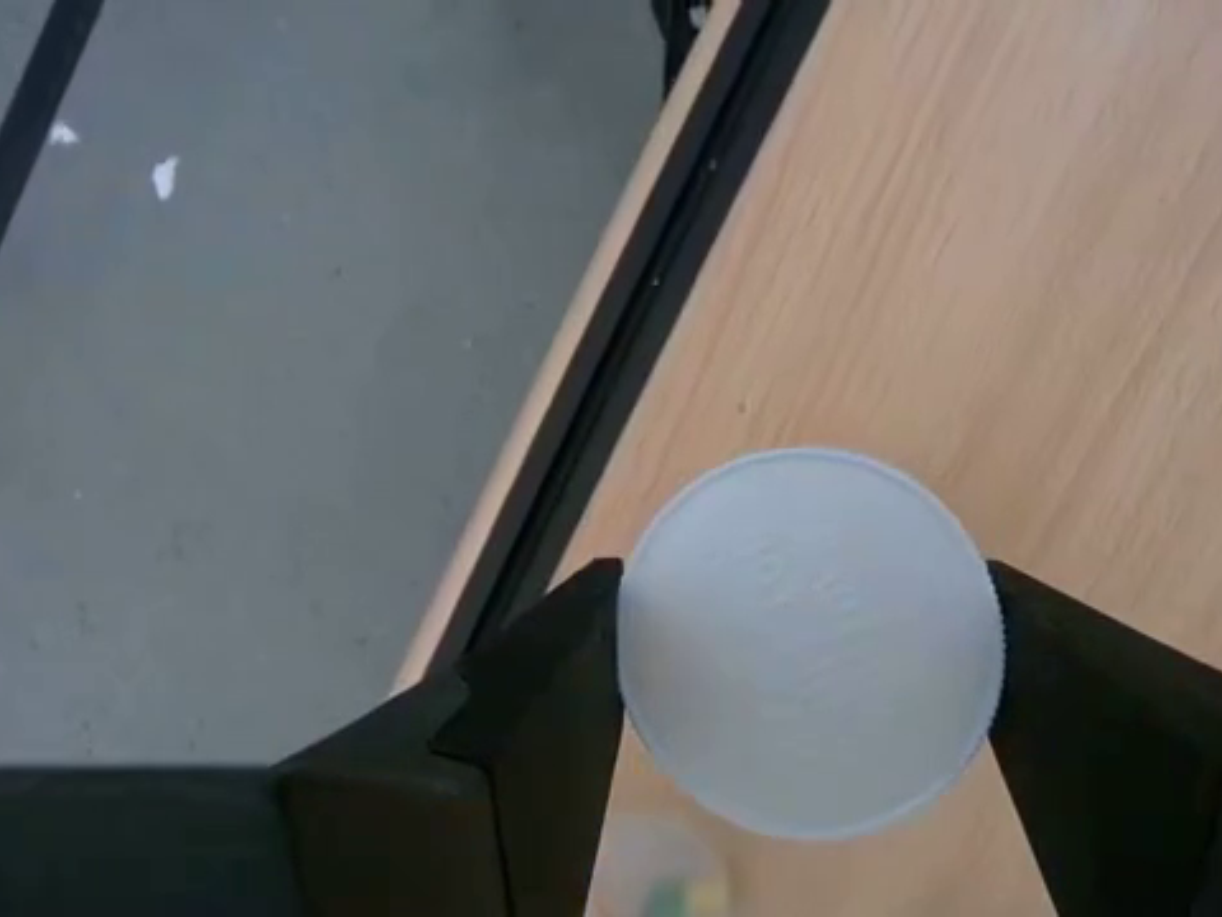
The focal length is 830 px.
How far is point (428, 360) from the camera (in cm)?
108.4
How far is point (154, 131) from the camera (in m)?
1.13
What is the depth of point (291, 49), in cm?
110.5
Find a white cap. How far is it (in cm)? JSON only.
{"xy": [808, 599], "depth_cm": 8.8}
